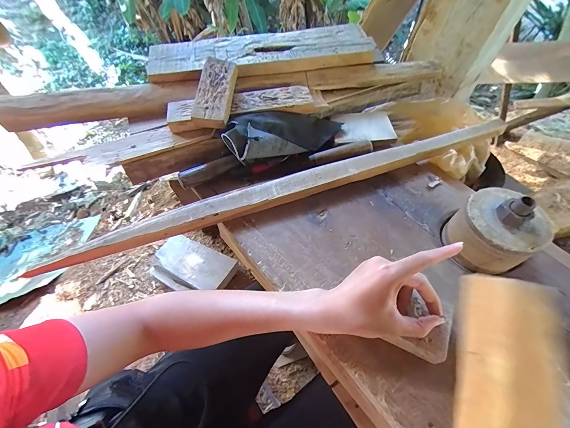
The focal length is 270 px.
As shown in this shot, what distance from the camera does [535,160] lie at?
151.8 centimetres

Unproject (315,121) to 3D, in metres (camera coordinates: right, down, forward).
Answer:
(0.059, -0.180, 0.531)

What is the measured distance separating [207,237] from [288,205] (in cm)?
99.9

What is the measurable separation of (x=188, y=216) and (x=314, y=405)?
1.299ft

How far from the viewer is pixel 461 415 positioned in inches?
8.78

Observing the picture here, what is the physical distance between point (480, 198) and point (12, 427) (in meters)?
0.564

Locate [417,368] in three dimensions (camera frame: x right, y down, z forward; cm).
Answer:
(16.1, 18.8, 33.1)

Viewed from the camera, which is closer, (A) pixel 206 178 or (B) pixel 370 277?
(B) pixel 370 277

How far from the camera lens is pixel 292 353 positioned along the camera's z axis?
993 mm

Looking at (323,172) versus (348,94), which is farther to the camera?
(348,94)

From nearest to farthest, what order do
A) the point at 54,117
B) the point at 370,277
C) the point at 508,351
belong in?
the point at 508,351
the point at 370,277
the point at 54,117

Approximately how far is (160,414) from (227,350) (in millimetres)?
129

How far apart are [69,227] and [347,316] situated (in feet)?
6.977

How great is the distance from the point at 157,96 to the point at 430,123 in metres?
0.597

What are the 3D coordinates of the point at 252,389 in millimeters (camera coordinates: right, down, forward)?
(-62, 341, 527)

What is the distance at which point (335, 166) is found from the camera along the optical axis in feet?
1.573

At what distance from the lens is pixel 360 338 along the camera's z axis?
349 millimetres

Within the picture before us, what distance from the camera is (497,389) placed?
7.80 inches

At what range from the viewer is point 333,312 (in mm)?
309

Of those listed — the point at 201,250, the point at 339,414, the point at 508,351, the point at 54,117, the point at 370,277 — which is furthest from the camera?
the point at 201,250

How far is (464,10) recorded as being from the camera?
0.524m

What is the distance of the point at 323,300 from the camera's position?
32.3 centimetres

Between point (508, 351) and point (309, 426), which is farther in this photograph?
point (309, 426)
